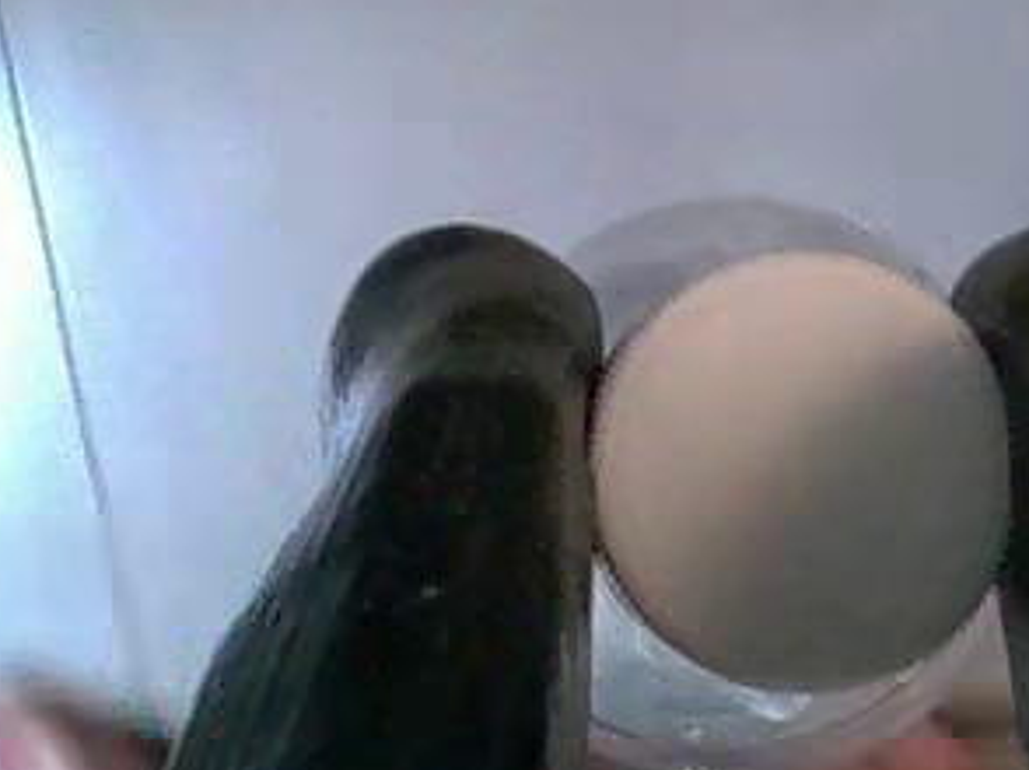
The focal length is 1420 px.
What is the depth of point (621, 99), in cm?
65.4
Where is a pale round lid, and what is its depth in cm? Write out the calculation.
Location: (799, 425)
Edge pixels: (801, 253), (801, 687)
Apparent size = 687 − 253 = 434 px
Actual size ≈ 2.6 cm
Depth = focal length × actual size / apparent size = 1420 × 2.6 / 434 = 8.5 cm
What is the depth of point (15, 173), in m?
0.725
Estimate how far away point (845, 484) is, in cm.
8.6
